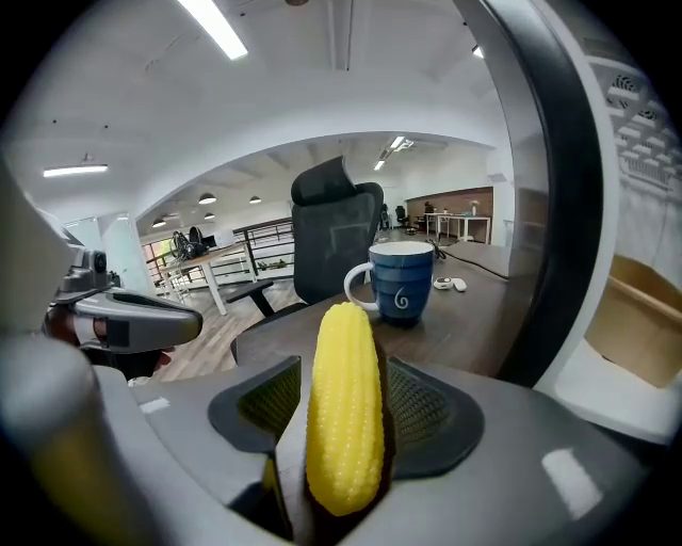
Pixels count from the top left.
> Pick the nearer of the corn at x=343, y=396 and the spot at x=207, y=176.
The corn at x=343, y=396 is in front.
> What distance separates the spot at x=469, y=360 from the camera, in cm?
Maybe 12.1 cm.
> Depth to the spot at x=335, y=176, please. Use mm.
Roughly 557 mm from the viewpoint.
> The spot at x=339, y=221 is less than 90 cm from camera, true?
Yes
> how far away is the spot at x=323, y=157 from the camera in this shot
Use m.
Depth: 3.685 m.
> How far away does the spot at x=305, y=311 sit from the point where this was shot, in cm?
Close to 25.4 cm.
